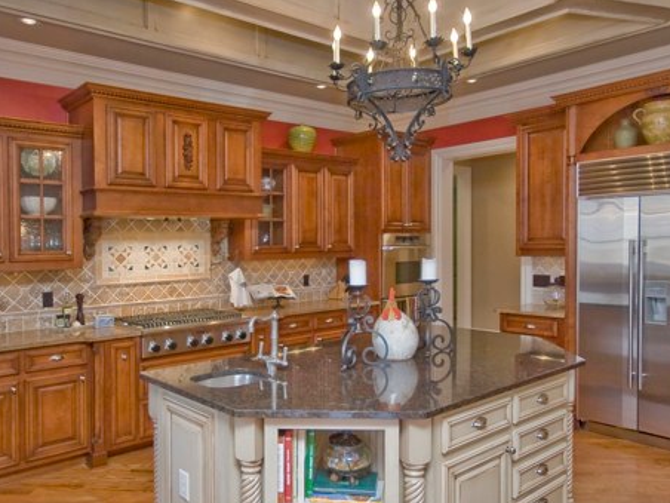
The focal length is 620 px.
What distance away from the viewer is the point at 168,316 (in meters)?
4.58

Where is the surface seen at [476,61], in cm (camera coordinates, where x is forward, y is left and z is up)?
(522, -113, 152)

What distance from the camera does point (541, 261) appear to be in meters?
5.56

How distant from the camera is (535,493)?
266cm

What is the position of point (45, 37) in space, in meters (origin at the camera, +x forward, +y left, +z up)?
(4.03, 1.87, 1.37)

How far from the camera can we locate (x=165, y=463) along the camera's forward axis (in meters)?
2.55

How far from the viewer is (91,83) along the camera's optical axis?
4009mm

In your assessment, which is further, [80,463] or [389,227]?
[389,227]

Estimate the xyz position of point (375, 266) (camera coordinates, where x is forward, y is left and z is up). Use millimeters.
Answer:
(5767, -367, -148)

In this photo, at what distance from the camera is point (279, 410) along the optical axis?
6.76ft

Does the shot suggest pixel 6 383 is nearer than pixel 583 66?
Yes

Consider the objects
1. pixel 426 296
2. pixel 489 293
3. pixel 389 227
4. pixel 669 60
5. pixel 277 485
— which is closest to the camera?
pixel 277 485

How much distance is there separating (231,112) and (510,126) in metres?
2.51

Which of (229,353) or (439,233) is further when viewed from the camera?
(439,233)

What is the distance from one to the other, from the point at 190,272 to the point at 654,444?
3623mm

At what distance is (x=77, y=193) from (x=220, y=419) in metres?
2.53

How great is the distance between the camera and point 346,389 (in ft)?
7.61

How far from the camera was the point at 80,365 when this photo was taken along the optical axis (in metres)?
3.82

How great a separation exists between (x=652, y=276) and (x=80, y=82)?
4.18m

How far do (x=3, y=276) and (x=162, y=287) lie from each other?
1.17 m

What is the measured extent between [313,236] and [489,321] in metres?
2.98

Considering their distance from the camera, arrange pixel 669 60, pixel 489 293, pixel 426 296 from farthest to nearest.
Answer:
pixel 489 293
pixel 669 60
pixel 426 296

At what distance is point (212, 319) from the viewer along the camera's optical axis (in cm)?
450
